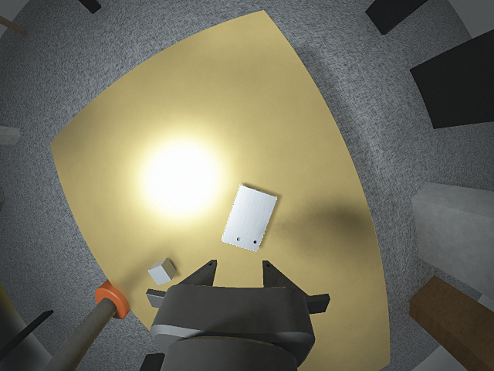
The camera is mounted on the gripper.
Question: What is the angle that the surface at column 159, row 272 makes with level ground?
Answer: 1 degree

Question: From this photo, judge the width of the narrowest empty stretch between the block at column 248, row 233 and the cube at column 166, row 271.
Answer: 111 mm

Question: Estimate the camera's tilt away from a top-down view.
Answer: 6 degrees

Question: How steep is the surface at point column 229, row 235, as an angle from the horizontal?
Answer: 0 degrees

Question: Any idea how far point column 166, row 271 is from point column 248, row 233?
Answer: 155 mm

